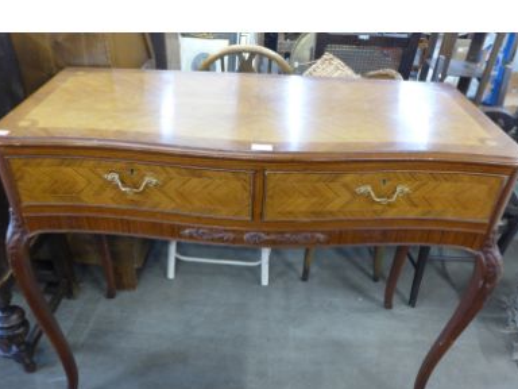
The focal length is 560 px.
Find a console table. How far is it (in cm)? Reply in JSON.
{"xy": [255, 170], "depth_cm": 118.3}
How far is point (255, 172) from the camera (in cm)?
118.6
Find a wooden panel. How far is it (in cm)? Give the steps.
Position in the image: (134, 176)
Edges: (12, 173), (250, 195)
Size in pixels = sqrt((250 - 12)^2 + (195 - 173)^2) = 239 px
Actual size: about 52.1 cm
Depth = focal length * actual size / size in pixels = 560 * 52.1 / 239 = 122.1 cm
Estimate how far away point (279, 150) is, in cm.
116.2
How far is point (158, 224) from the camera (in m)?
1.295
